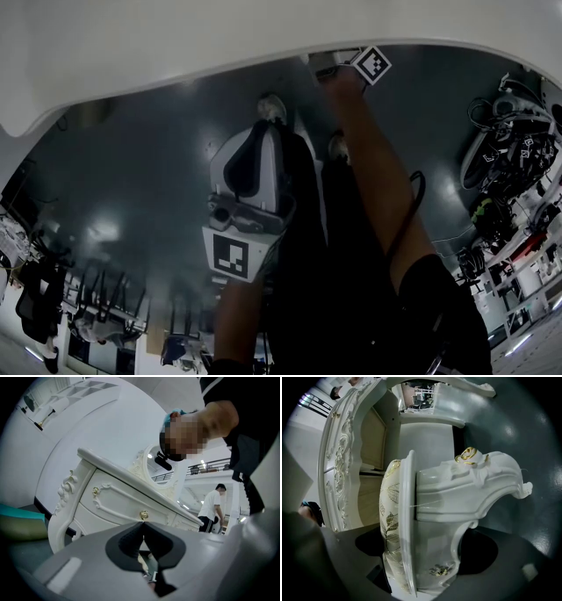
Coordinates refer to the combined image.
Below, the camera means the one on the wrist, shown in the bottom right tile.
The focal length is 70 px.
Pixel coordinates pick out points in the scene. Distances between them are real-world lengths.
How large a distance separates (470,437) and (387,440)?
636mm

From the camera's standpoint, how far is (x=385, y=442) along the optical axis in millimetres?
371

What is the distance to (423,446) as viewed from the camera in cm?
46.0

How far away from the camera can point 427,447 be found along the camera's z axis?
1.515 feet

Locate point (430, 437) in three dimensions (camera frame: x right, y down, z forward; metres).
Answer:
(0.062, -0.437, 0.446)

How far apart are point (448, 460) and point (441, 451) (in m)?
0.090

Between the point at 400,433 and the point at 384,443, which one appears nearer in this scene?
the point at 384,443

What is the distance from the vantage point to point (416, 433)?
0.434 metres

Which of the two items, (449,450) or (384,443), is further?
(449,450)

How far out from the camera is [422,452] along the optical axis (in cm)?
46.6

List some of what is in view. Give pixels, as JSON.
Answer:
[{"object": "white carved stool", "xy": [448, 499]}]

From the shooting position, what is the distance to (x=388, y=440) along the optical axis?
1.211 ft

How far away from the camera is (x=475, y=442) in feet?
1.121

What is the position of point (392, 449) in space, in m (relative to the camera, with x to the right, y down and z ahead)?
(-0.209, -0.292, 0.401)

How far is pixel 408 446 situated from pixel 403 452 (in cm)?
6.4

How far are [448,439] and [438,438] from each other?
0.294ft

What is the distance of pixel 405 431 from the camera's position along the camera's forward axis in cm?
42.1
